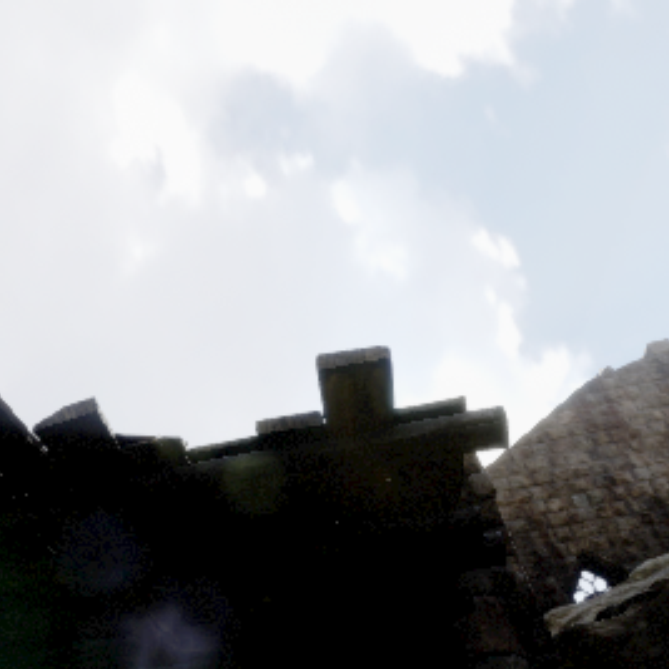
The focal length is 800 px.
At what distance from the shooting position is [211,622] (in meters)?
6.26

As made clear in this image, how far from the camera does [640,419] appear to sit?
2580 cm

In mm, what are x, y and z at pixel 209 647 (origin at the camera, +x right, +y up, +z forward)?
(-1004, -2539, 6161)

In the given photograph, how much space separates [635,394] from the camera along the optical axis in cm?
2647

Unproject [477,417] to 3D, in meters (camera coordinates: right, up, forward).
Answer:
(0.76, -0.48, 4.65)

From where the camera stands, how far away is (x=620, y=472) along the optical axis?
24505mm

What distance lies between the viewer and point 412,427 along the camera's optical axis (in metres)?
4.65

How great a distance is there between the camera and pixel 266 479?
15.0ft

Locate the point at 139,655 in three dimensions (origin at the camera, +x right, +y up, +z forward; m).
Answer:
(-1.60, -2.63, 6.13)

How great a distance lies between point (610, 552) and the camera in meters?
22.6

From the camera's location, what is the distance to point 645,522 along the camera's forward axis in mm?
23311

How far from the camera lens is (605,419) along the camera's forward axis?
1017 inches
